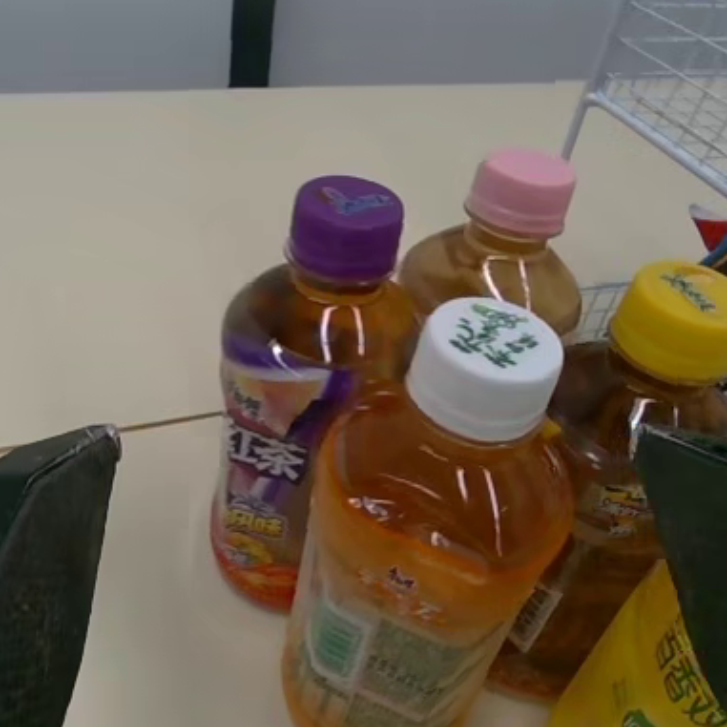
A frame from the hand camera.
**Question:** In an upside-down mirrored copy of this picture, flipped only top to bottom, which half holds the yellow cap at <682, 323>: left or right?
Options: left | right
**Answer:** right

**Question:** Suppose the purple cap at <346, 224> stays put and the pink cap at <521, 195> gets nudged toward it. Seen from the camera, does the pink cap at <521, 195> slide left or right?
Options: left | right
**Answer:** left

**Question:** If this photo were rotated 360 degrees, which side would the yellow cap at <682, 323> be on, right or left?
Options: left | right
**Answer:** right

**Question:** Sorting the pink cap at <521, 195> and the purple cap at <346, 224> by pixel x in ascending order, which comes first, the purple cap at <346, 224> or the pink cap at <521, 195>?
Options: the pink cap | the purple cap
**Answer:** the purple cap

